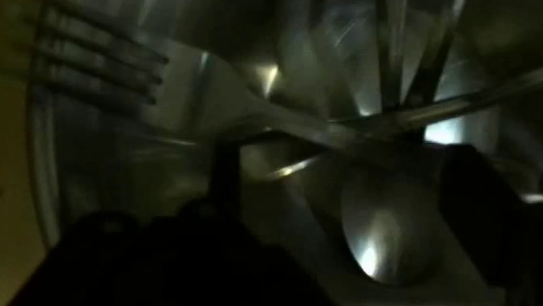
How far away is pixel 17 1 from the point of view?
0.26 meters

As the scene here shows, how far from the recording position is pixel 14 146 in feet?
0.87

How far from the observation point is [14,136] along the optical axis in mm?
263

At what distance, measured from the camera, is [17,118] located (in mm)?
263

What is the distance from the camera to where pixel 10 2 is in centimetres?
25.9

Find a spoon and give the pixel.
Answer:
(387, 234)

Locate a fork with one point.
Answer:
[207, 98]
